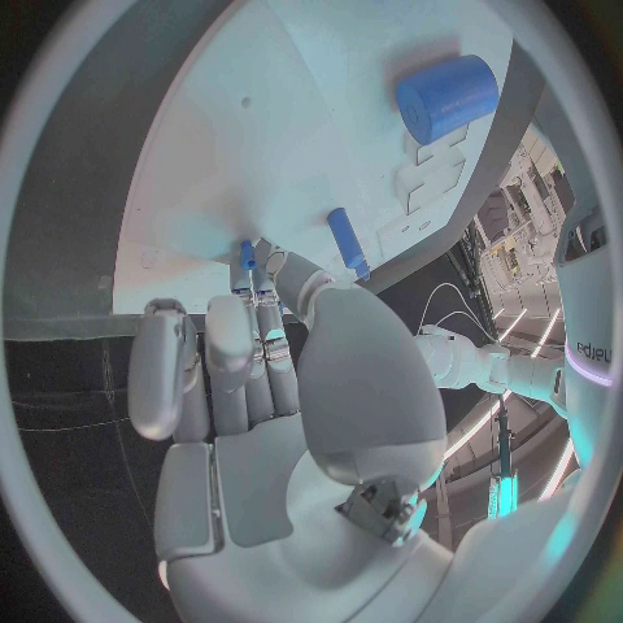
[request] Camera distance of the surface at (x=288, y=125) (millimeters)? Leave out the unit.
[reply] 72
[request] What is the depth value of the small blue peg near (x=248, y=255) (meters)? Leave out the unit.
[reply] 0.126
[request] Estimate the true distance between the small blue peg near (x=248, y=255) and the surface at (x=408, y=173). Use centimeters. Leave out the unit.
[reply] 14.6
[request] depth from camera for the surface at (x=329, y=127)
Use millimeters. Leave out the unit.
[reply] 79
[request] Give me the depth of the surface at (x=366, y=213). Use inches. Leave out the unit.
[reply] 6.6
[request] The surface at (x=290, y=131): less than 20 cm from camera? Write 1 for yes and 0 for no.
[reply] 1
